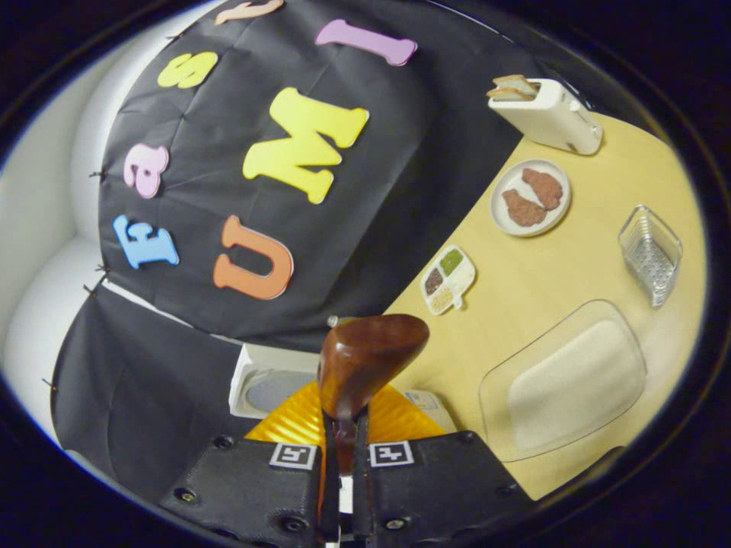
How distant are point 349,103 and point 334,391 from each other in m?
0.732

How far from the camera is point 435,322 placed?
58.4cm

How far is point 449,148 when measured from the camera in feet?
1.925

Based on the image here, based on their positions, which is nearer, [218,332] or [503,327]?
[503,327]

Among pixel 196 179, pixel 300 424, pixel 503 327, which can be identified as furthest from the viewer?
pixel 196 179

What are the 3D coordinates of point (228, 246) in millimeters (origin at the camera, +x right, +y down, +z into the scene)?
(-468, -109, 745)

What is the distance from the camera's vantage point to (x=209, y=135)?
53.2cm

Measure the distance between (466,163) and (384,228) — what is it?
1.131 feet

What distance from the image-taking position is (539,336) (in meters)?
0.315

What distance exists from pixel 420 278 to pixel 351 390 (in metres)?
0.665

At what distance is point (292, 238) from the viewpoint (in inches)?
29.41

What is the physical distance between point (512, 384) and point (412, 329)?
0.385 meters

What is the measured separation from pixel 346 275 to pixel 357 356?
0.747 meters

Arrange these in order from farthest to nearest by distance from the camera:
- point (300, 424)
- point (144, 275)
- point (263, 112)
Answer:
point (144, 275) → point (263, 112) → point (300, 424)

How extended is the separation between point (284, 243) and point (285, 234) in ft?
0.117

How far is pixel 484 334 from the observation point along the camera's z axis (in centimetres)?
43.0

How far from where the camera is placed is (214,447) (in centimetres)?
5.0

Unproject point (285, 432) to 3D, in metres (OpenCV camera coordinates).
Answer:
(-0.029, 0.072, 0.074)

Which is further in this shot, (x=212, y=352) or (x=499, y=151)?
(x=212, y=352)

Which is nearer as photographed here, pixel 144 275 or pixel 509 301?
pixel 509 301

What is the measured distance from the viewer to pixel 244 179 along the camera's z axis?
2.091 ft

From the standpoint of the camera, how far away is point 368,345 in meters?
0.070

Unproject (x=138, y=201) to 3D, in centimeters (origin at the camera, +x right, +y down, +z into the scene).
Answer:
(-84.9, -33.0, 58.5)
